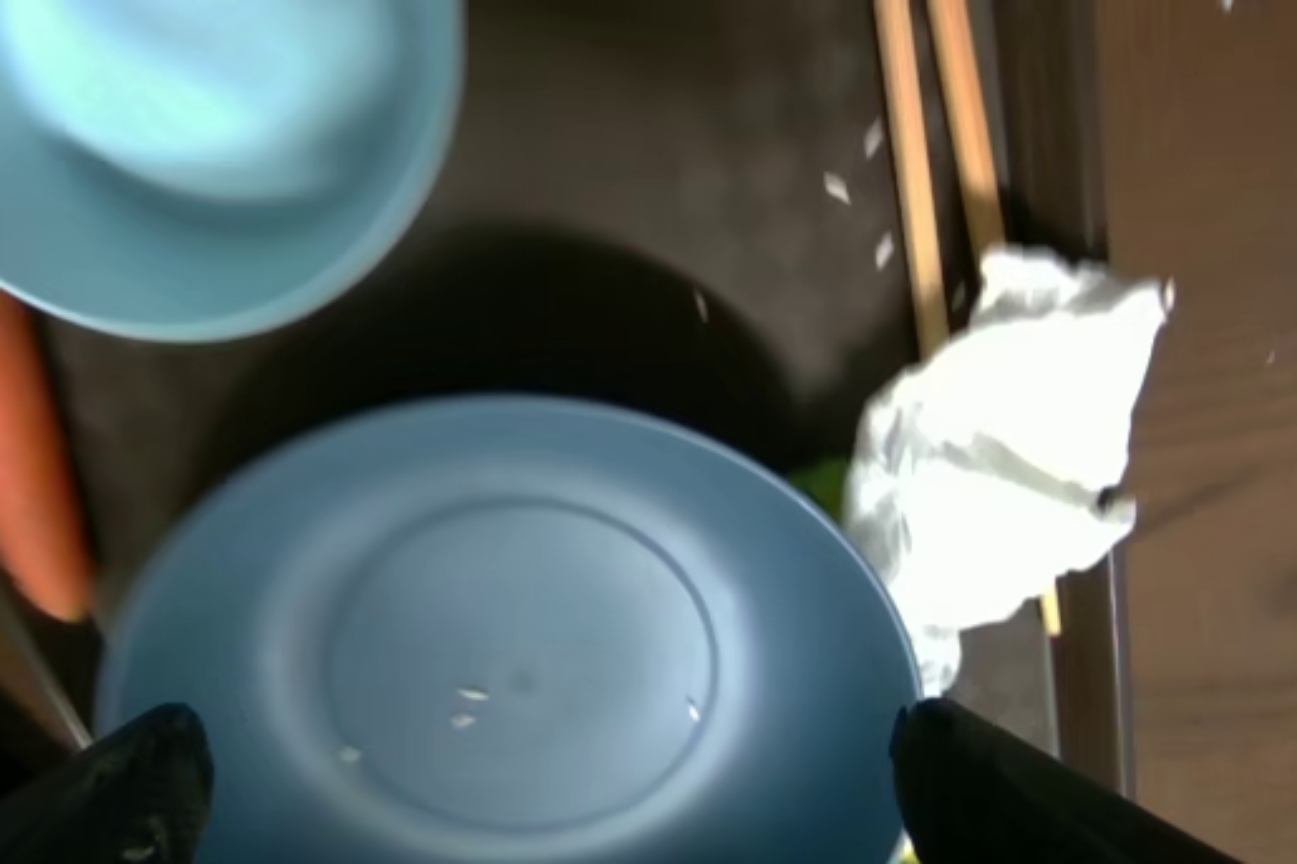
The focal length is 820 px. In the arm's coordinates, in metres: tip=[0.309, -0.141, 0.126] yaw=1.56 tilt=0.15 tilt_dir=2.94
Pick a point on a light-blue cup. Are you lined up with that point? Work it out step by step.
Light-blue cup: at (149, 263)
Going straight down, the gripper lands at: (538, 446)
Offset right in the picture ≈ -0.087 m
Offset up in the picture ≈ 0.046 m
Picture right, in the arm's axes = (cos(yaw), sin(yaw)) = (cos(1.56), sin(1.56)) = (0.011, 1.000)
Picture up, in the arm's axes = (-sin(yaw), cos(yaw)) = (-1.000, 0.011)
Move = offset right · picture right + offset up · picture up = -0.087 · (0.011, 1.000) + 0.046 · (-1.000, 0.011) = (-0.047, -0.086) m
Goal = tip + move = (0.309, -0.141) + (-0.047, -0.086) = (0.262, -0.227) m
Length of the move = √((-0.047)² + (-0.086)²) = 0.098 m
Lined up (within 0.02 m)? 0.098 ≥ 0.02, so no
